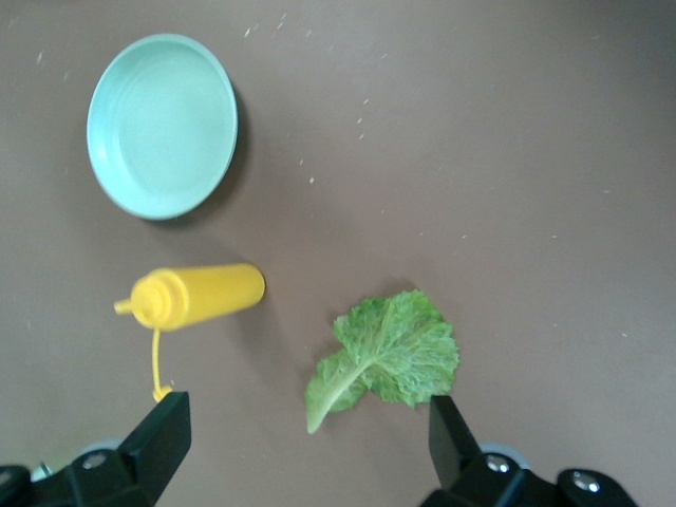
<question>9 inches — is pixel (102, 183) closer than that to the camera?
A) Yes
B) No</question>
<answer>B</answer>
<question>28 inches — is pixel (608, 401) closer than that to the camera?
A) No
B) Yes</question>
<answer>B</answer>
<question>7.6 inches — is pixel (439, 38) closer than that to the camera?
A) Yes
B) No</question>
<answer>B</answer>
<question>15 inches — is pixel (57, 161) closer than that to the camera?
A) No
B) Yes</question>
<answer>A</answer>
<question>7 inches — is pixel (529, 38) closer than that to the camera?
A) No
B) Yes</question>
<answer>A</answer>
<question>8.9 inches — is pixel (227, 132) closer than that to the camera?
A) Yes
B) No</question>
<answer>B</answer>
